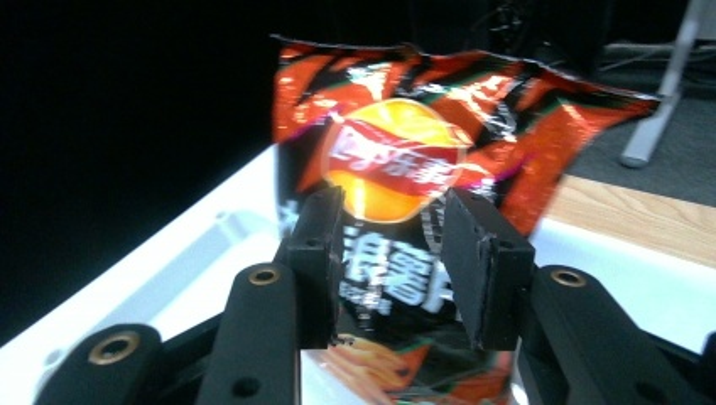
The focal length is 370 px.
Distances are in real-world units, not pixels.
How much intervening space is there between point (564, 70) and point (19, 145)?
193.9 centimetres

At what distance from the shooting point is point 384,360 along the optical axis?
16.1 centimetres

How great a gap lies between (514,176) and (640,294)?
0.18 meters

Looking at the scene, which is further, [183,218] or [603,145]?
[603,145]

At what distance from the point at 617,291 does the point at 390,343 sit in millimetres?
187

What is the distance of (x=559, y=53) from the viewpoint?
65.19 inches

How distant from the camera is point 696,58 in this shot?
143.8 centimetres

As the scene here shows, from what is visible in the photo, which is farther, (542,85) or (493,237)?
(542,85)

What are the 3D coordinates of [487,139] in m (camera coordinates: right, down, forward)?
(0.051, -0.025, 0.144)

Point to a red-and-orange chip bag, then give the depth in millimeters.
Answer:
(406, 110), 158 millimeters

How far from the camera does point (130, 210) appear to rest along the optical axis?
3.416 ft

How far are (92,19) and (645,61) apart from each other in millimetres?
1964

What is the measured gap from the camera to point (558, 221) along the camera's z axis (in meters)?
0.33

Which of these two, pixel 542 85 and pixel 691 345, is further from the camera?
pixel 691 345

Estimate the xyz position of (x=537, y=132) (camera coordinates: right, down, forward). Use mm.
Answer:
(64, -25, 131)

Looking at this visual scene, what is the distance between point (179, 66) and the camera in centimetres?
102.1

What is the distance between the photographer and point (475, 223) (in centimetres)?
8.2

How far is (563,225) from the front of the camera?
0.30m
